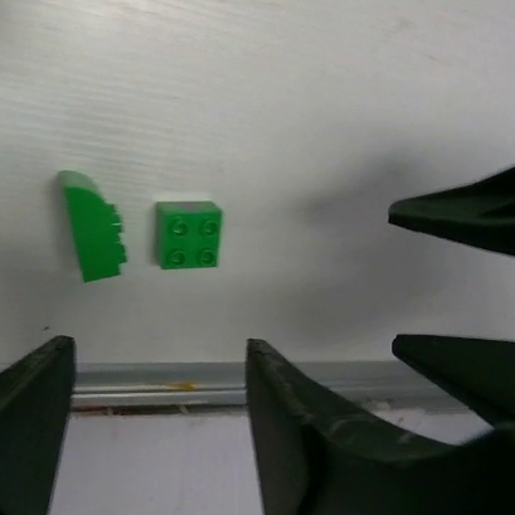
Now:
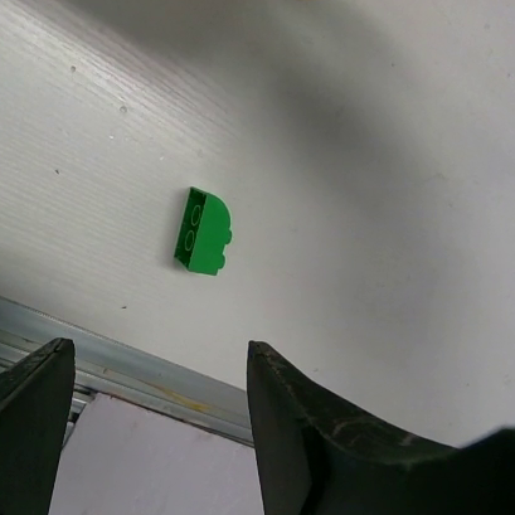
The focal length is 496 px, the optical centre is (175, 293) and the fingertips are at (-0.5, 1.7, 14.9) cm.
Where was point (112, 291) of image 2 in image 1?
[25, 317]
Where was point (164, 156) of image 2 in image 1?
[8, 149]
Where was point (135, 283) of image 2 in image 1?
[48, 300]
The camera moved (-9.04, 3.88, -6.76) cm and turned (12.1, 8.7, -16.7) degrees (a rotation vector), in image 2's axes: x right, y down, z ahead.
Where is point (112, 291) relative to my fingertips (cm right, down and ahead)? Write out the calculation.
Same point in image 1: (25, 317)
Lens distortion: small
With the camera's turn undone = (25, 317) rotated by (-12.1, -8.7, 16.7) degrees = (-83, 368)
Disparity in x = -83 - 112 = -195 px
Pixels from centre = -83 - 175 = -258 px
Depth = (focal length * move right - pixels from centre * move ahead) / disparity = (496 * (-9.04) - (-258) * (-6.76)) / (-195) = (-4483.84 - 1744.08) / (-195) = -6227.92 / (-195) = 31.9 cm
Right of the camera = (x - centre x) * depth / focal length = (112 - 175) * 31.9 / 496 = -4.1 cm
Down from the camera = (y - centre y) * depth / focal length = (291 - 293) * 31.9 / 496 = -0.1 cm
From the fingertips = (right, down, depth) - fingertips = (-4.1, -0.1, 31.9) - (-0.5, 1.7, 14.9) = (-3.6, -1.8, 17.0) cm
Is that point where the fingertips would close? no
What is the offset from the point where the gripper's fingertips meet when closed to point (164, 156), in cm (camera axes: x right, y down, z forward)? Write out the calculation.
Same point in image 1: (8, 149)
Lens distortion: small
With the camera's turn undone = (8, 149) rotated by (-12.1, -8.7, 16.7) degrees = (-34, 199)
Disparity in x = -34 - 164 = -198 px
Pixels from centre = -34 - 175 = -209 px
Depth = (focal length * move right - pixels from centre * move ahead) / disparity = (496 * (-9.04) - (-209) * (-6.76)) / (-198) = (-4483.84 - 1412.84) / (-198) = -5896.68 / (-198) = 29.8 cm
Right of the camera = (x - centre x) * depth / focal length = (164 - 175) * 29.8 / 496 = -0.7 cm
Down from the camera = (y - centre y) * depth / focal length = (156 - 293) * 29.8 / 496 = -8.2 cm
From the fingertips = (right, down, depth) - fingertips = (-0.7, -8.2, 29.8) - (-0.5, 1.7, 14.9) = (-0.2, -9.9, 14.9) cm
Is that point where the fingertips would close? no
